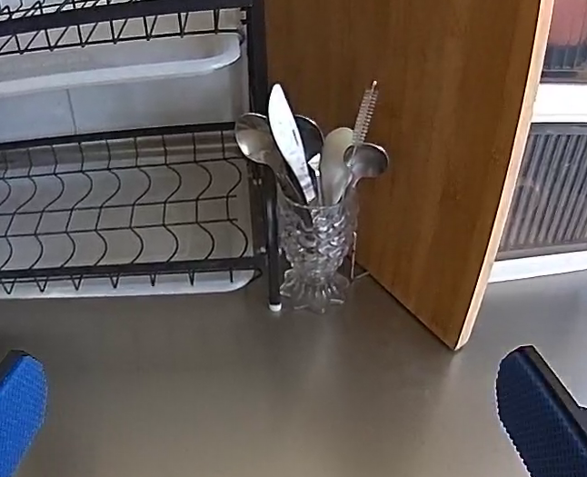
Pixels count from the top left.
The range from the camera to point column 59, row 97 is 64.1 centimeters.
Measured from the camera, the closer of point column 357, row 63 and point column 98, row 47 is point column 98, row 47.
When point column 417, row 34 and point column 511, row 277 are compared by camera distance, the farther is point column 511, row 277.
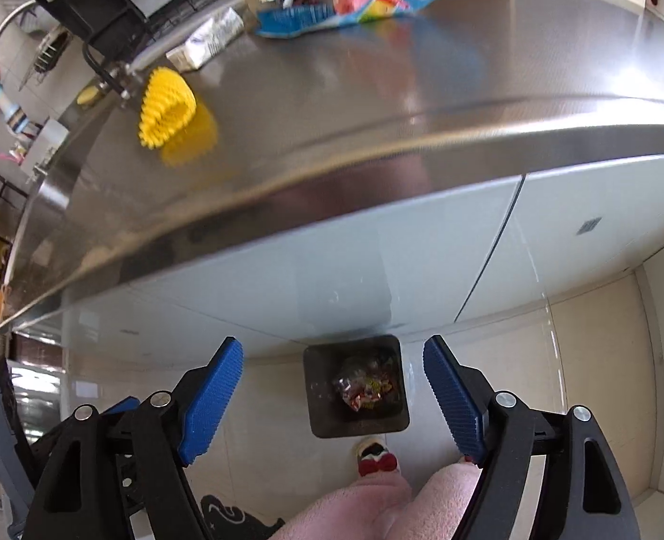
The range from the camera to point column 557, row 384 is 64.3 centimeters.
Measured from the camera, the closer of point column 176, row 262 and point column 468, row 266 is point column 176, row 262.
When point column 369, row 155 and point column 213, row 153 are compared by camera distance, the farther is point column 213, row 153.
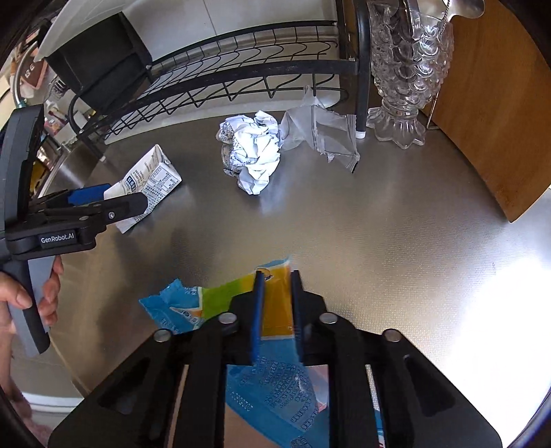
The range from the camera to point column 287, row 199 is 15.8 centimeters.
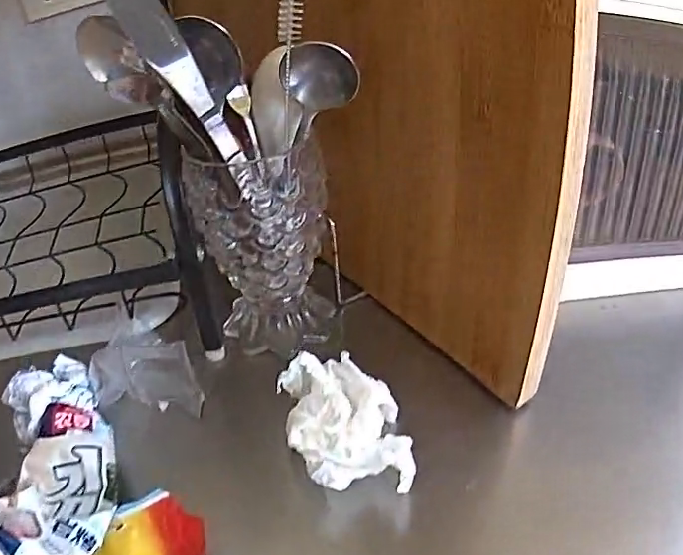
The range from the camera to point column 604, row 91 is 31.2 centimeters.
